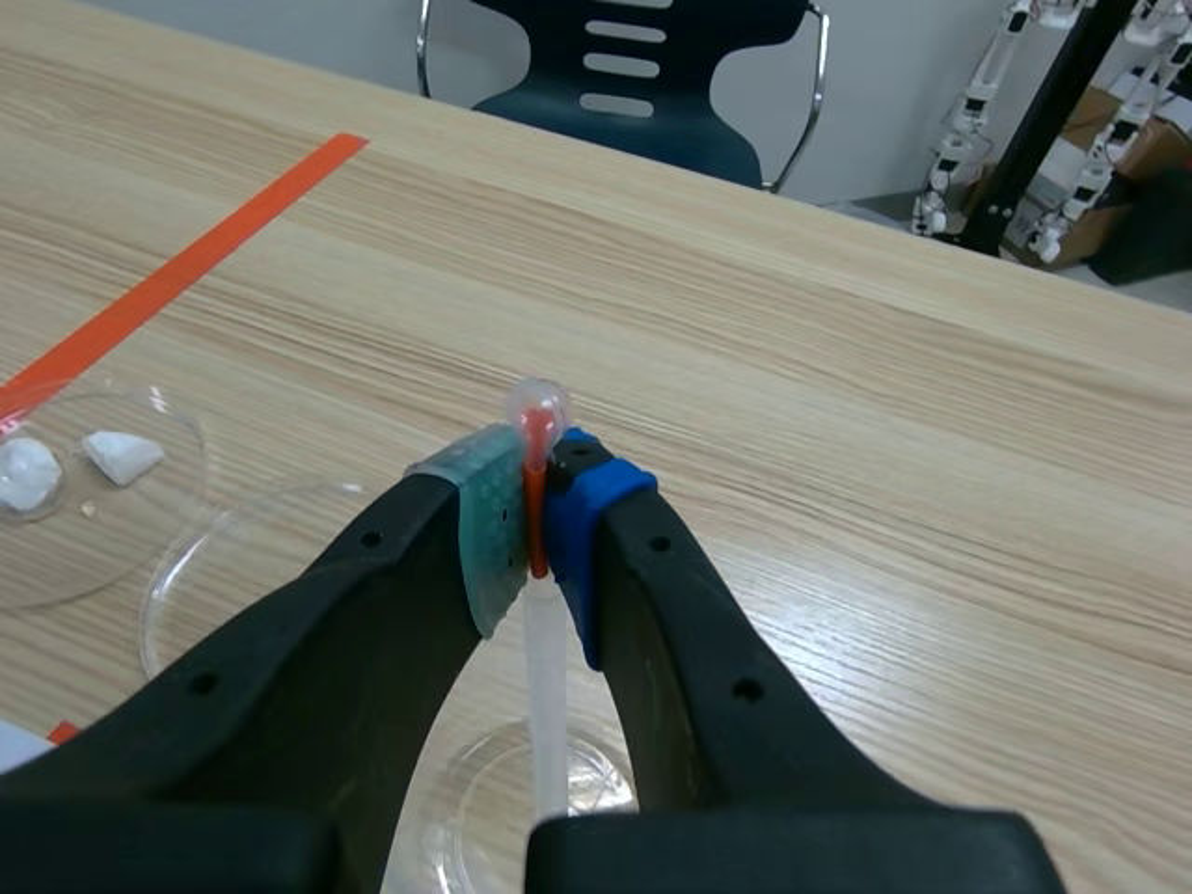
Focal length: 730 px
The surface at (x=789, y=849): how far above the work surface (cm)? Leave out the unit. 18.0
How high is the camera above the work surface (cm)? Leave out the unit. 22.6
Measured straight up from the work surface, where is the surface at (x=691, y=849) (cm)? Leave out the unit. 17.9
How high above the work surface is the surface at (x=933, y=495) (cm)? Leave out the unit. 0.0
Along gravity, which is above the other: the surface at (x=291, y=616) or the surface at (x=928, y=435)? surface at (x=291, y=616)
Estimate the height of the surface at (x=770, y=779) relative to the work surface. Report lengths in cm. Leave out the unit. 16.9
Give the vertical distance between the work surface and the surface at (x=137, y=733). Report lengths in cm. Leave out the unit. 16.3
